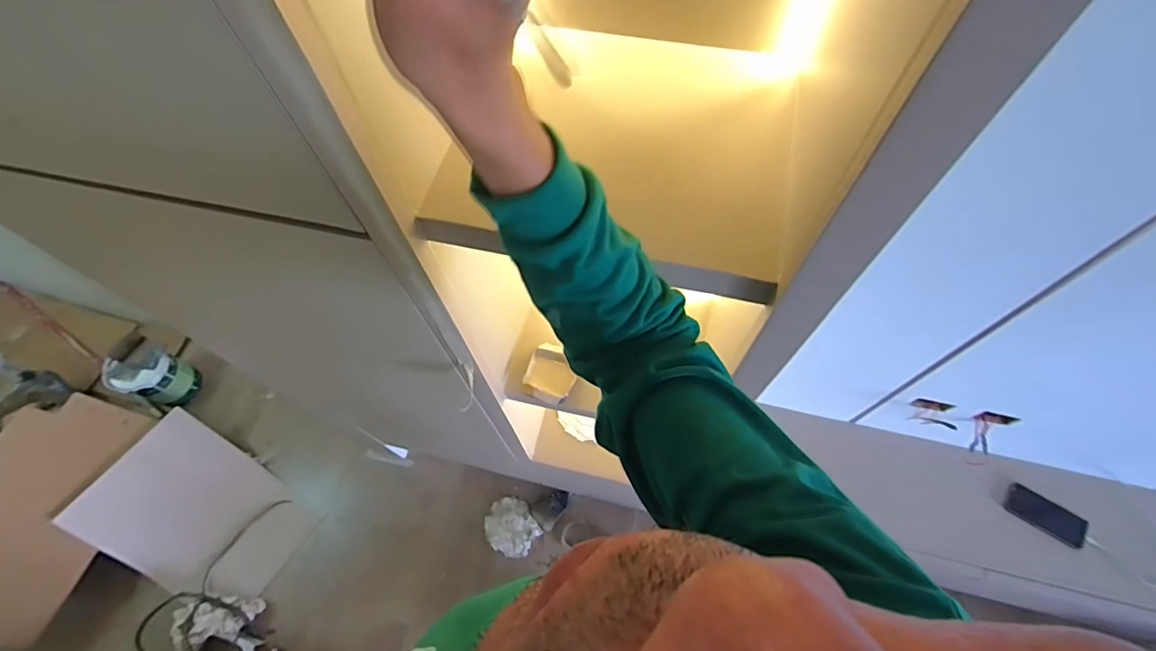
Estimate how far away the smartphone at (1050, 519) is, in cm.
127.6
